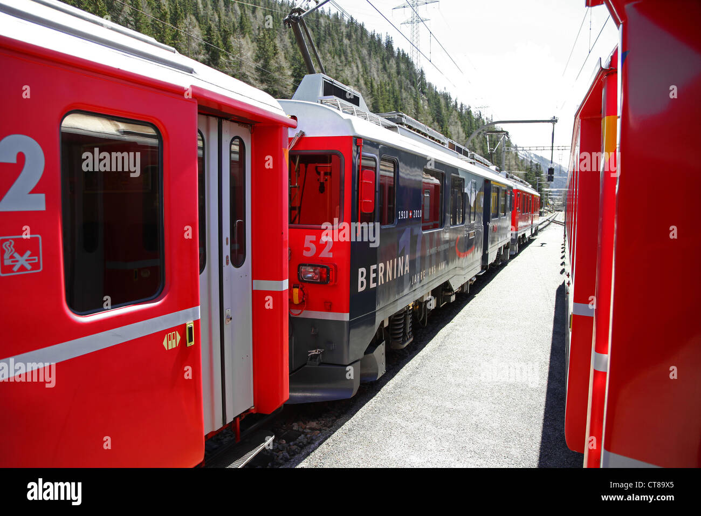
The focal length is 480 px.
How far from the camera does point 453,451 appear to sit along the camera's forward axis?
4168 mm

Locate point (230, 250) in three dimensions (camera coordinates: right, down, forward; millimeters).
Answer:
(-857, -52, 3418)

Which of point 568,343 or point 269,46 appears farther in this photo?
point 269,46

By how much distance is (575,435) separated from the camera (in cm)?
353

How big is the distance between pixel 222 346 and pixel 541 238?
103 feet

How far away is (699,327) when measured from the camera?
1727 mm

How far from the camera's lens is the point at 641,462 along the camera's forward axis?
6.13ft

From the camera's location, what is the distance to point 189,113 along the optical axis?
8.73 feet

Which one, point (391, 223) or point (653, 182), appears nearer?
point (653, 182)

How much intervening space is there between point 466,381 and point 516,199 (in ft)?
45.5

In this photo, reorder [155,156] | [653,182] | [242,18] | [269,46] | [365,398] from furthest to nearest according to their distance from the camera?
[242,18], [269,46], [365,398], [155,156], [653,182]

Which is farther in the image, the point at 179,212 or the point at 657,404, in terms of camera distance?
the point at 179,212

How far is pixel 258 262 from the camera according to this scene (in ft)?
12.0

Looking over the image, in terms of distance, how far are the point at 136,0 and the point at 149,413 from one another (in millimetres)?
57262

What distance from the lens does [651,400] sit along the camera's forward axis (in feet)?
5.98

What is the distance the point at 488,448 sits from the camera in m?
4.26

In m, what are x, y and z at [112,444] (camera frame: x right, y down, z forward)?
(-1.11, 0.87, 2.23)

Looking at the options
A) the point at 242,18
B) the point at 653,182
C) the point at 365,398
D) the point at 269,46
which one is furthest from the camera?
the point at 242,18

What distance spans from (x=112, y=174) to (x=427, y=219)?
16.3ft

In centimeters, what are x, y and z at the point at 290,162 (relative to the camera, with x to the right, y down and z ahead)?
(-60, -95, 475)

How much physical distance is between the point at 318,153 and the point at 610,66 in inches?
110

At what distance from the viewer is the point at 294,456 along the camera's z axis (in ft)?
13.2

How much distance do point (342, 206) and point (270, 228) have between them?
1.12 meters
